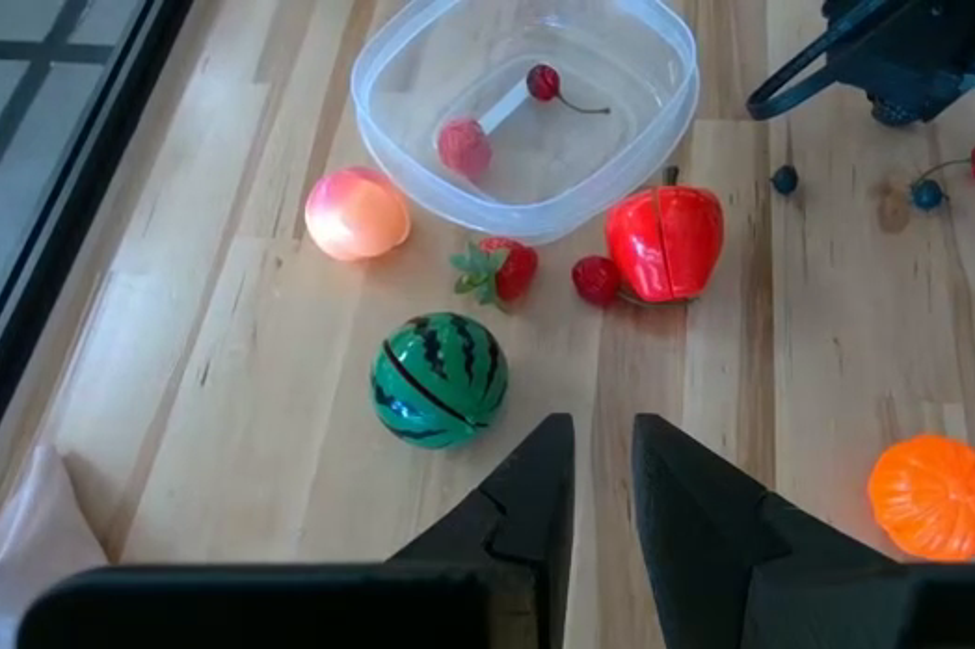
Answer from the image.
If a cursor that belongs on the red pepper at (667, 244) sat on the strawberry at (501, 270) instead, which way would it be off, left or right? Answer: left
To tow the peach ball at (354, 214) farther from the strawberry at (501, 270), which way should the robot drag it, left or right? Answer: left
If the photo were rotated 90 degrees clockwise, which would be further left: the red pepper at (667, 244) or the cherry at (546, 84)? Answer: the red pepper
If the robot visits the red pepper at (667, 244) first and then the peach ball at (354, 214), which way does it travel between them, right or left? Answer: left
